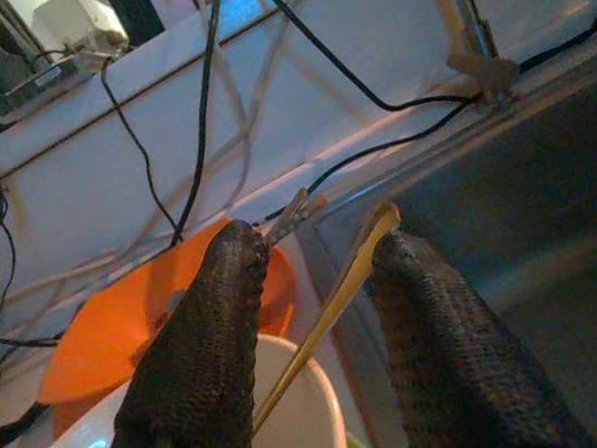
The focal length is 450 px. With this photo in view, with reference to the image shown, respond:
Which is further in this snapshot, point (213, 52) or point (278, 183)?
point (278, 183)

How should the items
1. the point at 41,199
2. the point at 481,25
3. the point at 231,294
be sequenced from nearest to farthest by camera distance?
1. the point at 231,294
2. the point at 481,25
3. the point at 41,199

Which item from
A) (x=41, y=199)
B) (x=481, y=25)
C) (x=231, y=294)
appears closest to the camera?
(x=231, y=294)

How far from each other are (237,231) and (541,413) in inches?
2.37

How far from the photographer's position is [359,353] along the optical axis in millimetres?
278

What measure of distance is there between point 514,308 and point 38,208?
545 mm

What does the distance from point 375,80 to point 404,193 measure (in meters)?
0.137

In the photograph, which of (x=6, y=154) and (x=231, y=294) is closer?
(x=231, y=294)

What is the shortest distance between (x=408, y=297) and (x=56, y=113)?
1.605 feet

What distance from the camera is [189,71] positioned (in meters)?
0.466

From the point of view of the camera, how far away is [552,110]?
45.0cm

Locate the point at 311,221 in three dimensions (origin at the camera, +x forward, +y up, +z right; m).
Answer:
(0.475, 0.002, 0.013)

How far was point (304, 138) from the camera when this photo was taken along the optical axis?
52.3 cm

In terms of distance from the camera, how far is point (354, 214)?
0.452 m

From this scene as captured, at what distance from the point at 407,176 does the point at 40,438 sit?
16.59 inches

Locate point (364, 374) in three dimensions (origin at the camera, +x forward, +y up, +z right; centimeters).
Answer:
(26.0, -8.8, 3.8)

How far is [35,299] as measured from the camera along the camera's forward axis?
53.8 cm

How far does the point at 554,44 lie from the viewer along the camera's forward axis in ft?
1.685

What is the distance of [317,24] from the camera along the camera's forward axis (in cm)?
46.8

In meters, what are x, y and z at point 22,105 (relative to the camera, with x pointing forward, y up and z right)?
(0.422, 0.117, -0.273)

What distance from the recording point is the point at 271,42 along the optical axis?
0.470m

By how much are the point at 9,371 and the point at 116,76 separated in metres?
0.381

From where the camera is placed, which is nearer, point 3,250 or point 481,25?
point 481,25
